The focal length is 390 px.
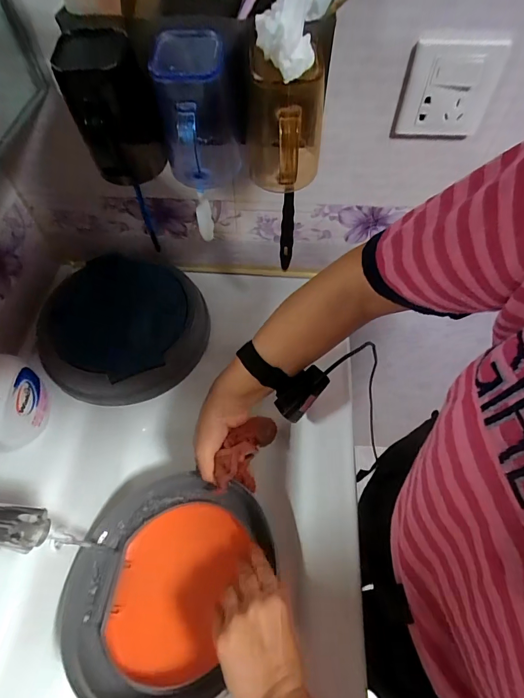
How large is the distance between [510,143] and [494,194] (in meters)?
0.269

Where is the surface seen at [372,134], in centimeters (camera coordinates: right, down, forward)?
(12.7, -24.6, 44.7)

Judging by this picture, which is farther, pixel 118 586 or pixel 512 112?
pixel 118 586

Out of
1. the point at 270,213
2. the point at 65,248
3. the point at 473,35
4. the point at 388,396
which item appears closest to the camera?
the point at 473,35

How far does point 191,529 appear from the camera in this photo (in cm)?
49.2

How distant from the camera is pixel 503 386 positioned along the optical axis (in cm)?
23.4

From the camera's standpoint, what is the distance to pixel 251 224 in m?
0.571

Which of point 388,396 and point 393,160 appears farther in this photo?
point 388,396

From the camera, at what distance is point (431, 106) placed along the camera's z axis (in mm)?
414

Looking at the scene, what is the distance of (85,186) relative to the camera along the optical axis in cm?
54.6

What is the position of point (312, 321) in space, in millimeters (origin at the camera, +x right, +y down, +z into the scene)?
(51, -28, 391)

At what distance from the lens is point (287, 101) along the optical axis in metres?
0.307

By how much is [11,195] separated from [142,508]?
1.533ft

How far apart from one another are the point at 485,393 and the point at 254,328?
37.1 centimetres

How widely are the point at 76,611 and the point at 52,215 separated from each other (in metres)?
0.531

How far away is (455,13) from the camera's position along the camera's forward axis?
400 millimetres

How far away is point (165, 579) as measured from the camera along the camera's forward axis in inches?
18.32

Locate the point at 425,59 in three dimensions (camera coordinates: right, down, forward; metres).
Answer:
(0.158, -0.279, 0.376)

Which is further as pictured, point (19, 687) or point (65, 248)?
point (65, 248)

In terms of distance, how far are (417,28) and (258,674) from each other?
61.6 centimetres

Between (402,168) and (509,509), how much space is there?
40.8cm

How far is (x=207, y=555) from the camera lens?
1.537 ft

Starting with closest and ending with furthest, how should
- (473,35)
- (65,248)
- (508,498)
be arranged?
(508,498)
(473,35)
(65,248)
